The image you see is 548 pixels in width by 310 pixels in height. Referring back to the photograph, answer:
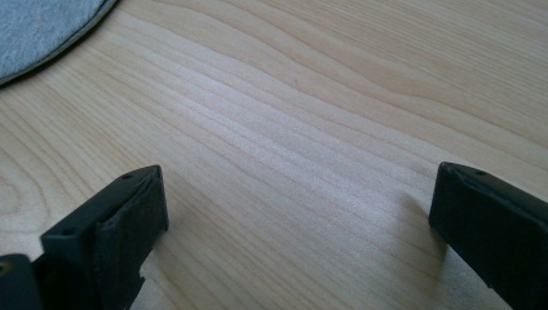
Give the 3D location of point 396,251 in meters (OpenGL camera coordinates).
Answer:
(0.041, -0.032, -0.093)

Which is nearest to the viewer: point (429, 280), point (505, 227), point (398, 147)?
point (505, 227)

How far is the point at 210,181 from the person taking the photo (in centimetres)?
10.5

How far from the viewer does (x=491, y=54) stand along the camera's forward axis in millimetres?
131

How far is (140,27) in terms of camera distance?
0.470 ft

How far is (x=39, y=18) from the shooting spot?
0.141 metres

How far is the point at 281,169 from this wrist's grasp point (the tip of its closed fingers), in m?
0.008

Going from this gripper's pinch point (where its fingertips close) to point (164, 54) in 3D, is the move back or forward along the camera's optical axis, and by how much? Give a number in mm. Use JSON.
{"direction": "forward", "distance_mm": 22}

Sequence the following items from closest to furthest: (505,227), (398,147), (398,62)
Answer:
(505,227) → (398,147) → (398,62)

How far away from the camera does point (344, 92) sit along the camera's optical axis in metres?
0.123

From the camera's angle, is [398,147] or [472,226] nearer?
[472,226]

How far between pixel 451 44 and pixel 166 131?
139 mm

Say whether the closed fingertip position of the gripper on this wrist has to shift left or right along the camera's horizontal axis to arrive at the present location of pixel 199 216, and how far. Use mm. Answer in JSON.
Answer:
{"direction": "left", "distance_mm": 35}

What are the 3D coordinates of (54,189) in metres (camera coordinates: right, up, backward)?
(-0.082, -0.013, -0.104)

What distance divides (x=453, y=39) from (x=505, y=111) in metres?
0.044

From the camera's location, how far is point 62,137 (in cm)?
11.4

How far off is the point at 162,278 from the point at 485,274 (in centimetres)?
9.1

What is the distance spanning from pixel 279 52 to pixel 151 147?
73 millimetres

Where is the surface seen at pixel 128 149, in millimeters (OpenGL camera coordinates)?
(-58, 2, -111)

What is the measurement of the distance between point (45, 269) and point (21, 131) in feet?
0.316

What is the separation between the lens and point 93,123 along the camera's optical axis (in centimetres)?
11.7

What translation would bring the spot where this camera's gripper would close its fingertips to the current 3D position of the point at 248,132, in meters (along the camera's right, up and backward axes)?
(-0.019, 0.016, -0.002)

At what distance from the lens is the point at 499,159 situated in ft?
0.352

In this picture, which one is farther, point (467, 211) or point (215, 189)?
point (215, 189)

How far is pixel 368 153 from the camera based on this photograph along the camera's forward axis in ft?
0.359

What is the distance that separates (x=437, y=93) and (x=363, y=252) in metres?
0.078

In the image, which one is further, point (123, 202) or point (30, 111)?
point (30, 111)
